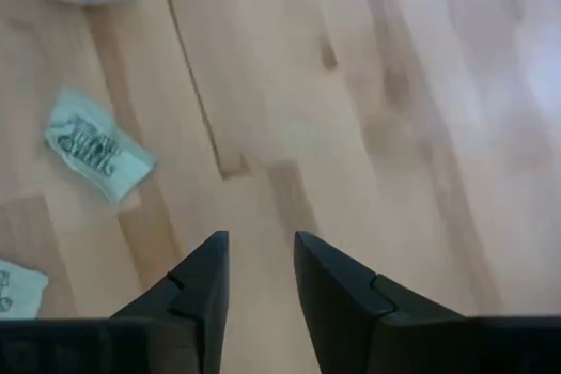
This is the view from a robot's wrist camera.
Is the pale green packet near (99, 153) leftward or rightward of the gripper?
Left
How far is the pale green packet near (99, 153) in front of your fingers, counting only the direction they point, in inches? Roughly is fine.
3 in
